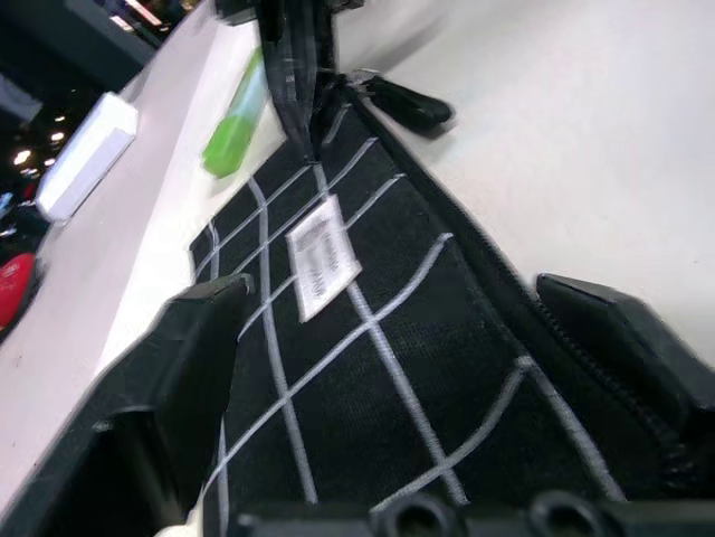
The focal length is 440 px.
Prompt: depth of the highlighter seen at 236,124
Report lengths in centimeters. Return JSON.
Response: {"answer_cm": 28}

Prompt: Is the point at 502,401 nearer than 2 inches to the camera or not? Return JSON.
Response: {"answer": false}

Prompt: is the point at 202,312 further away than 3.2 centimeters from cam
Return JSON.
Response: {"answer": true}

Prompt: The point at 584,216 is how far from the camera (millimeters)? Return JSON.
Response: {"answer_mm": 110}

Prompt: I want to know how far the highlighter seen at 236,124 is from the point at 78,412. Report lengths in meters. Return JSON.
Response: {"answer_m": 0.25}

